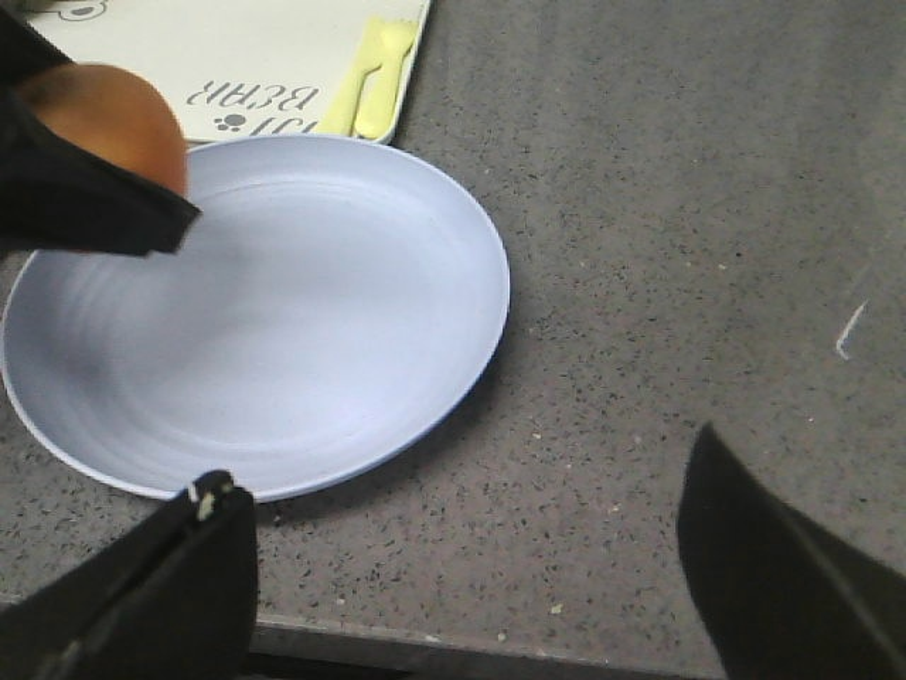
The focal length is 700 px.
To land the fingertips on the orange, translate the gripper 10.3 cm left, 5.2 cm up and 12.3 cm forward.
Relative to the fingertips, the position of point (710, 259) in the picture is higher.
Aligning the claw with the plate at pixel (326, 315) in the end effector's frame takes 6.6 cm left and 4.7 cm down.
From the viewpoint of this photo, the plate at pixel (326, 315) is 34.8 cm away.
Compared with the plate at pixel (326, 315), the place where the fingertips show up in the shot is lower.
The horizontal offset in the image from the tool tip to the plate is 6.6 cm left.
